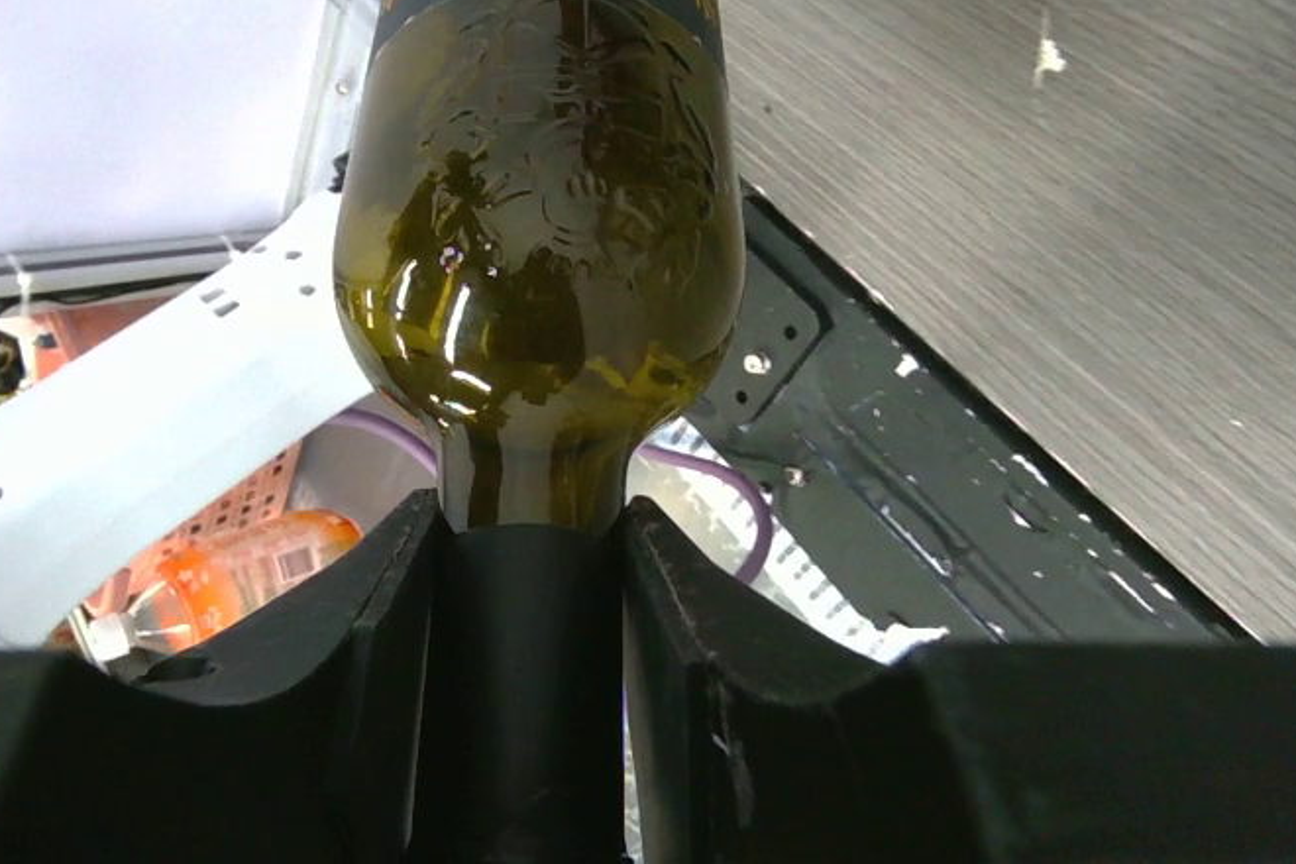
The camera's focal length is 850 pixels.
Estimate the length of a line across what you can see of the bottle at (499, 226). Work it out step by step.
Actual span ≈ 6.6 cm
Edge pixels: (340, 226), (741, 226)
Apparent span = 741 - 340 = 401 px
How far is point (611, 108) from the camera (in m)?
0.131
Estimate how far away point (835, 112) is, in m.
0.335
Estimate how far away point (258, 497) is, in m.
0.719
